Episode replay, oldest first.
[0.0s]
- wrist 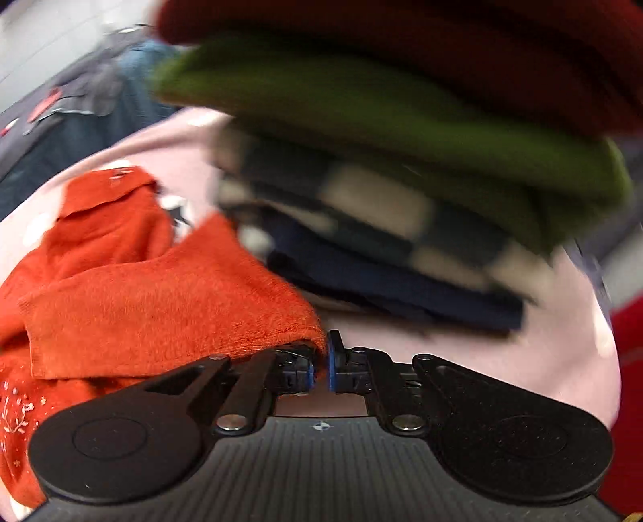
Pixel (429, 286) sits 175 millimetres from the camera.
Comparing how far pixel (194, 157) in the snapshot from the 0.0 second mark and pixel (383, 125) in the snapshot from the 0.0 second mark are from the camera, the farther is pixel (194, 157) in the snapshot from the 0.0 second mark.
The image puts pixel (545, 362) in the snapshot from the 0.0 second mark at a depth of 192 millimetres.
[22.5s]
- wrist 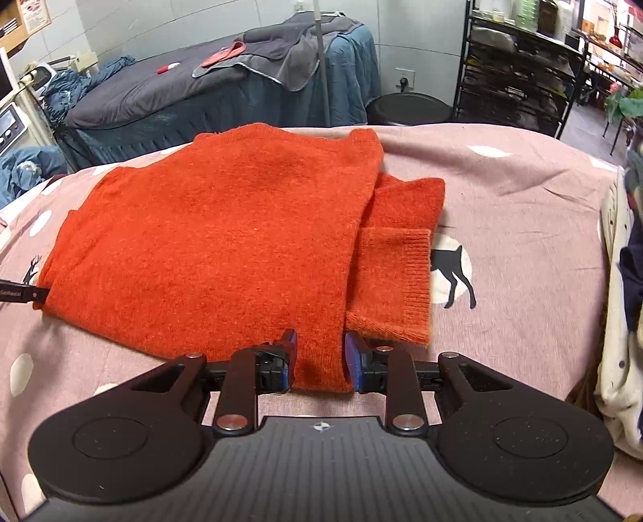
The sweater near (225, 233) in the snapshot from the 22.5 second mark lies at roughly 266 millimetres from the camera.
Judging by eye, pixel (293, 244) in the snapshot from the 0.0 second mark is 170 millimetres from the camera.
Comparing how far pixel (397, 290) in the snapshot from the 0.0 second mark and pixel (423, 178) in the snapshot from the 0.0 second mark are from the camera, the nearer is pixel (423, 178) in the snapshot from the 0.0 second mark.
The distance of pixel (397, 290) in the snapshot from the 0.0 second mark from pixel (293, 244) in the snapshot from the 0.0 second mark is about 67 millimetres.
